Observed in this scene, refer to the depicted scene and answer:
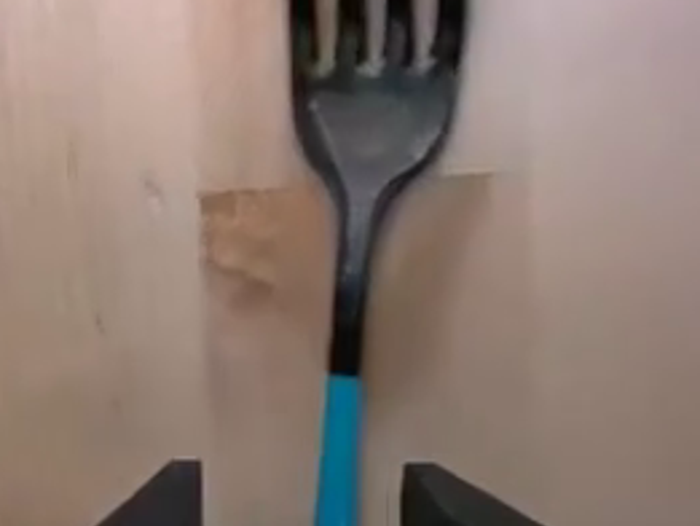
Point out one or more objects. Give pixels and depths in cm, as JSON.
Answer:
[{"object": "fork", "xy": [358, 339], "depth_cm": 11.7}]

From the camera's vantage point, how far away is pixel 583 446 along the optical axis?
0.113 meters

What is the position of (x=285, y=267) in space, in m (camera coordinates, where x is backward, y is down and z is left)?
(-0.120, 0.001, 0.009)

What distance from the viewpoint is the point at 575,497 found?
0.114 m

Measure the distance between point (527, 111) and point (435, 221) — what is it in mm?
17

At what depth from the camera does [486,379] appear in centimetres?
11.5

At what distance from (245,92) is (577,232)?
0.047m

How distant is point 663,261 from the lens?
111mm

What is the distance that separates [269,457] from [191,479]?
0.084 ft

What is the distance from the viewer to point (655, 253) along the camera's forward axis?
0.365 feet

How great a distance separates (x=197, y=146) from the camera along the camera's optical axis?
12.2cm

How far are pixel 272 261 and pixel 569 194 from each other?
3.9 centimetres

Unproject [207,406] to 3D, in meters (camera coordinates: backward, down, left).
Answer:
(-0.122, 0.021, 0.021)

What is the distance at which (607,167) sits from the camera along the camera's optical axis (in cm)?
11.2

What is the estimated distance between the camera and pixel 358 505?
4.66 inches
